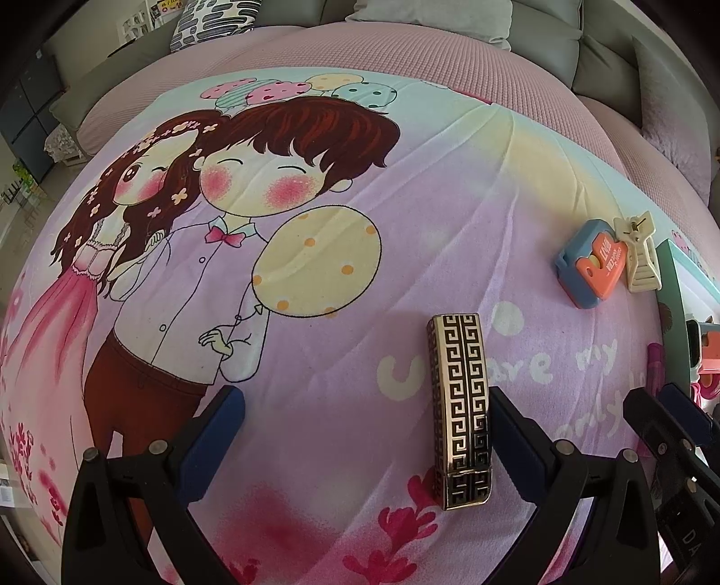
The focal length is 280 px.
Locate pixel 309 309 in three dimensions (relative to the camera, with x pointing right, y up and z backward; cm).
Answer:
(-2.3, 0.0, -12.5)

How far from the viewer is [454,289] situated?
128mm

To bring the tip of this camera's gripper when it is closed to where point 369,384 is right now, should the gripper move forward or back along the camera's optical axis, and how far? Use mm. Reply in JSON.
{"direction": "back", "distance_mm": 18}

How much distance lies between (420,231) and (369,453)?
11.0cm

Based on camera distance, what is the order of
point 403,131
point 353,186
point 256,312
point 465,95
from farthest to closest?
point 465,95, point 403,131, point 353,186, point 256,312

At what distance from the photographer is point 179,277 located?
0.429 ft

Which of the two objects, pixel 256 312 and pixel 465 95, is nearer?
pixel 256 312

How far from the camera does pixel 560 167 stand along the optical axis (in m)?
0.17

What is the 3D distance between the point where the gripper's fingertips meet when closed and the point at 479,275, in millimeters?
81

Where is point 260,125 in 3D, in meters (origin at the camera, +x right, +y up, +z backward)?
(-0.077, 0.145, -0.171)

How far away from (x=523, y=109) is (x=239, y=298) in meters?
0.38

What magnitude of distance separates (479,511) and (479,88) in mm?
411

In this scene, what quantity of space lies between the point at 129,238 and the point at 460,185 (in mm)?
225

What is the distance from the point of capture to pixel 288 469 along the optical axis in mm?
98

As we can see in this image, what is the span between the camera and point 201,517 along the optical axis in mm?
84

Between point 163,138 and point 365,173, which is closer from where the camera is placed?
point 365,173

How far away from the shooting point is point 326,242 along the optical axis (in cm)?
13.8

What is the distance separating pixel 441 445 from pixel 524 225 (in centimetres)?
13.5

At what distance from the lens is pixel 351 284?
13.0 centimetres

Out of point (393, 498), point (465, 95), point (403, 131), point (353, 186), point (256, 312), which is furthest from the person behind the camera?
point (465, 95)

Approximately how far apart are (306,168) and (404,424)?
15.2 cm

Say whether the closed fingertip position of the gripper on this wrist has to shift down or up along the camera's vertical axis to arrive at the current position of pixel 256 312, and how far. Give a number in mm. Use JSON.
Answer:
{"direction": "up", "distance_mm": 34}

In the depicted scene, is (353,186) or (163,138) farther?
(163,138)

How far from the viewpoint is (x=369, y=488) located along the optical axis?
3.75 inches

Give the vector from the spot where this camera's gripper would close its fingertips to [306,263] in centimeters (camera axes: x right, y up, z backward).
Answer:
(-2.6, 5.8, -0.3)

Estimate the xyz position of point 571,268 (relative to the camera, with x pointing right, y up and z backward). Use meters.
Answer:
(0.119, 0.023, -0.119)

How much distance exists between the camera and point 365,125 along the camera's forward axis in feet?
0.56
